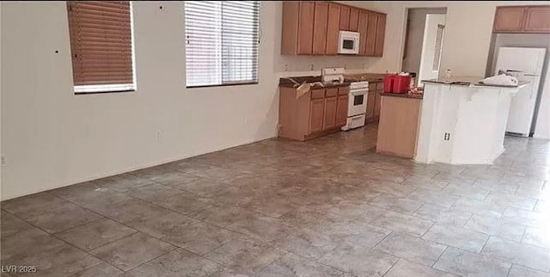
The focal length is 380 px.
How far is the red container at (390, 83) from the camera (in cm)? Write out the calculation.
Endpoints: (390, 73), (386, 93)
Physical size ≈ 25.6 cm
Apparent size = √((390 − 386)² + (93 − 73)²) = 20 px
Distance = focal length × physical size ÷ apparent size = 380 × 25.6 ÷ 20 = 486.4 cm
